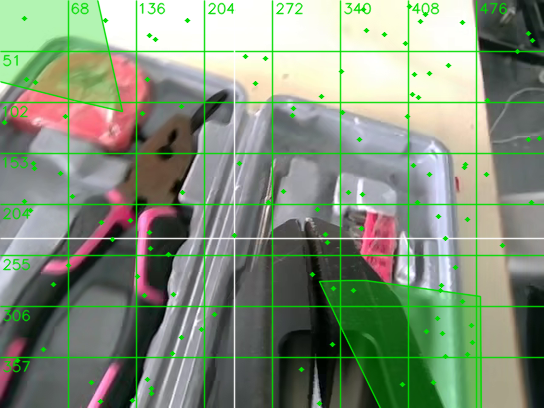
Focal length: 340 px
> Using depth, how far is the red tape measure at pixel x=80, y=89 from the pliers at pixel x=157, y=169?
6.0 centimetres
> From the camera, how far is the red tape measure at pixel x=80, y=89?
17.0 centimetres
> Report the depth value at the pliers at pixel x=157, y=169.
16.4 centimetres
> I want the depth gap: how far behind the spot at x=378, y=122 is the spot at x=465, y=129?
4.8 centimetres
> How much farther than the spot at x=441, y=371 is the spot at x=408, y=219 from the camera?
3.6 centimetres
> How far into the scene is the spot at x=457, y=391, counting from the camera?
14.0 centimetres
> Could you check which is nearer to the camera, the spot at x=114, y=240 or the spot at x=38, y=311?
the spot at x=38, y=311
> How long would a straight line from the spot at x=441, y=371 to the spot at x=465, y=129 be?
17.7 centimetres
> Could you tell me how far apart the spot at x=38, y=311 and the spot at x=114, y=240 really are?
3.9 centimetres
